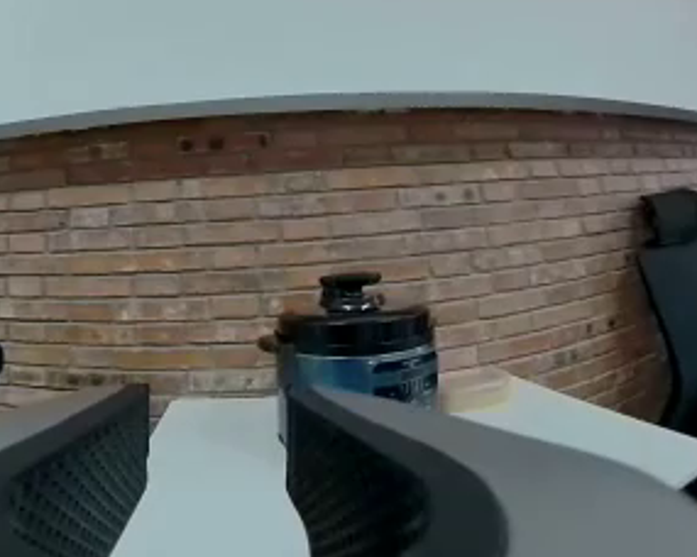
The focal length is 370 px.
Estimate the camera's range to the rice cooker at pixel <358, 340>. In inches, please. About 21 in
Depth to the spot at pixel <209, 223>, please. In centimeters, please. About 83 cm
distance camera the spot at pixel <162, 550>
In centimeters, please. About 34 cm
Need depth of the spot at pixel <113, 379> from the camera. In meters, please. About 0.77 m
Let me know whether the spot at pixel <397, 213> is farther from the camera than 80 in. No
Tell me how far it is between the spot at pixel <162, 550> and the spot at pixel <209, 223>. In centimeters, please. About 67 cm
